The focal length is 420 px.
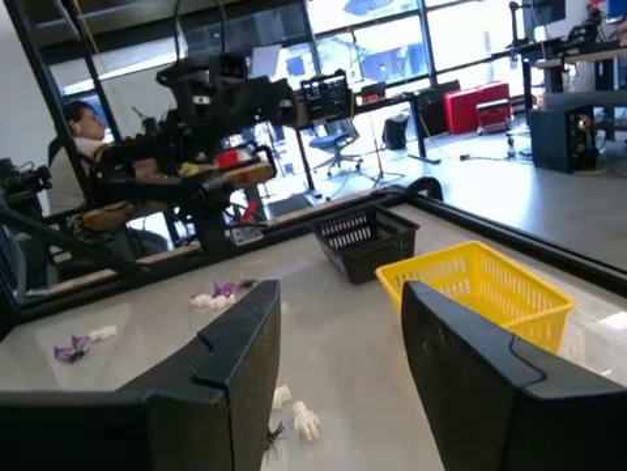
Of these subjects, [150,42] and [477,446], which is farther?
[150,42]

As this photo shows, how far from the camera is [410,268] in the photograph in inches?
17.10

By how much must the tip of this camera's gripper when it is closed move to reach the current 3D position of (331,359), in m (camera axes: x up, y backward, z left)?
(-0.099, -0.299, -0.006)

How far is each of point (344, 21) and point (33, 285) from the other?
11.728 ft

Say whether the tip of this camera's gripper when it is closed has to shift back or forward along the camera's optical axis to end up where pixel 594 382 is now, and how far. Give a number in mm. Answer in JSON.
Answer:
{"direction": "back", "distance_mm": 47}

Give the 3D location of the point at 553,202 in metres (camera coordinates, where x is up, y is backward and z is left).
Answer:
(0.214, -2.758, -1.544)

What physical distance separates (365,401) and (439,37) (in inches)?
160.06

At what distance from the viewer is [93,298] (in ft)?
2.383

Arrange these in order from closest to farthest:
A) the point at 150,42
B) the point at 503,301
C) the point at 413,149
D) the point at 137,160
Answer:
the point at 503,301
the point at 137,160
the point at 150,42
the point at 413,149

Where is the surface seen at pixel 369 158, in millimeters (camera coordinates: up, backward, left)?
(680, -3834, -492)

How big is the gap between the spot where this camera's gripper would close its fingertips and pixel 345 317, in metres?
0.374

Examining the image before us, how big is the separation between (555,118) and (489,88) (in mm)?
864

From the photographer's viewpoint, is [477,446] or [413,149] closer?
[477,446]

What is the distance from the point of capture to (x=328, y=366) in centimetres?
39.8

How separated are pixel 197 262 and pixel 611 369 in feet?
1.990

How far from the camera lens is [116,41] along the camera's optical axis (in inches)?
129.43

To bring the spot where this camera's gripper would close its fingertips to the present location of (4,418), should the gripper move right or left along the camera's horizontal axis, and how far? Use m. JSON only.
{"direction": "left", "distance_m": 0.035}

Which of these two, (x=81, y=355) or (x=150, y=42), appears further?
(x=150, y=42)

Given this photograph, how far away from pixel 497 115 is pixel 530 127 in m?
0.566

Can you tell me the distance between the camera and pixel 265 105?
57.8 centimetres

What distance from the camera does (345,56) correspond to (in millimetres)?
3768

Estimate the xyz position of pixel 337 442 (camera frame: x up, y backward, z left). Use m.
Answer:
(-0.151, -0.312, -0.017)

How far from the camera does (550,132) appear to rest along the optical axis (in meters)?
3.217

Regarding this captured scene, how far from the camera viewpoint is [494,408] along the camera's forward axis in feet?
0.219

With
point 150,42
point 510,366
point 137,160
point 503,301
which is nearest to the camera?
point 510,366

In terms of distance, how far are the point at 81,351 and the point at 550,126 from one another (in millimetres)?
3502

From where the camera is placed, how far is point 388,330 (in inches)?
16.94
